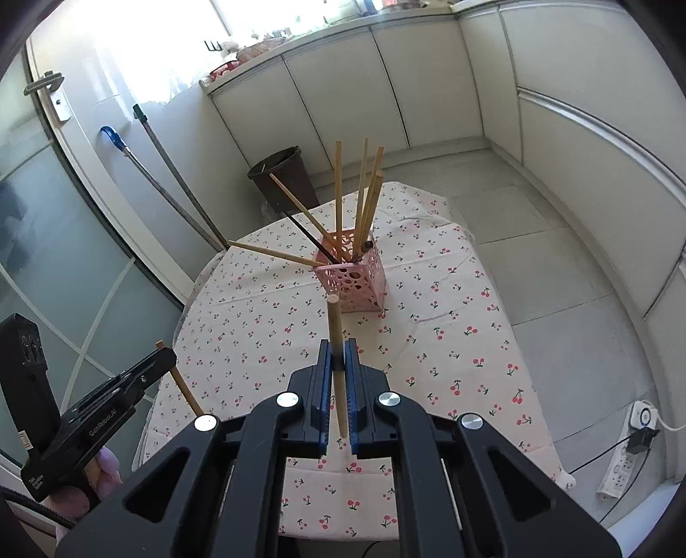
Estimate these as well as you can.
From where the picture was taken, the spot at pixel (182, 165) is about 767 millimetres away.
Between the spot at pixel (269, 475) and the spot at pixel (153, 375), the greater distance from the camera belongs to the spot at pixel (153, 375).
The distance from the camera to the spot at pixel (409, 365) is 301 millimetres.
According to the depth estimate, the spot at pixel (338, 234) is 355 millimetres from the camera.
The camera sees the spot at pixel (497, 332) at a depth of 279 millimetres.
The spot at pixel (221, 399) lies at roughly 359 millimetres from the camera.
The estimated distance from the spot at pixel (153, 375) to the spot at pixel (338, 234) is 279 millimetres.
